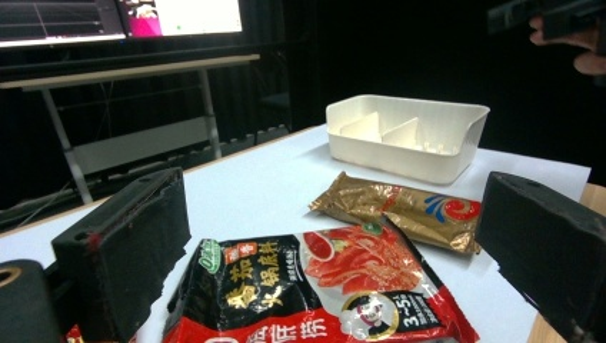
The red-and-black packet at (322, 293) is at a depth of 244 mm.
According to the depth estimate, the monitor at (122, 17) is 1424 mm from the camera.
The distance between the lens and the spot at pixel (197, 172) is 541 mm.
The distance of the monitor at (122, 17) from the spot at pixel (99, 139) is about 712 mm.
